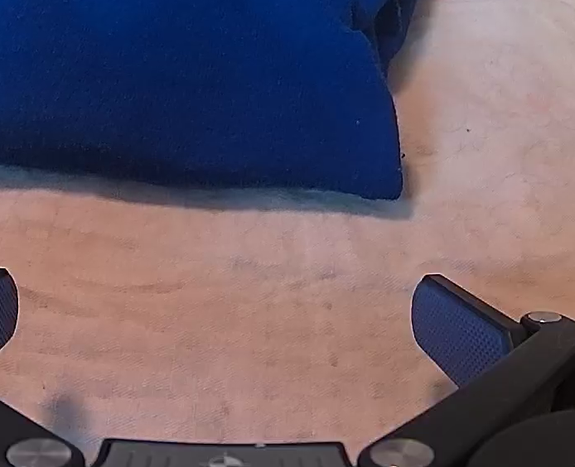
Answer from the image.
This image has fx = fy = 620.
Q: Estimate the distance from the camera to pixel (394, 238).
A: ~20.0cm
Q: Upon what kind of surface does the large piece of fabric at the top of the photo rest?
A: A pale, pinkish-beige surface
Q: At what distance from the camera does the folded blue garment located at (171, 39) appear?
A: ~21.5cm
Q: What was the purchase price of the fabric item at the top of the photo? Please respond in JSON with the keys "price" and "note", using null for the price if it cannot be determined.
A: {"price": null, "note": "The price cannot be determined from the photo."}
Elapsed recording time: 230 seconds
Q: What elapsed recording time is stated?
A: 230 seconds
Q: How far apart are pixel (64, 293) and the folded blue garment located at (171, 39) in real space, point to point?
A: ~10.0cm
Q: Is it the case that pixel (50, 407) is closer to the camera than pixel (26, 125)? Return a boolean.
A: true
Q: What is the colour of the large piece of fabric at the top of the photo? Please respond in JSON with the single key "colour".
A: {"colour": "blue"}
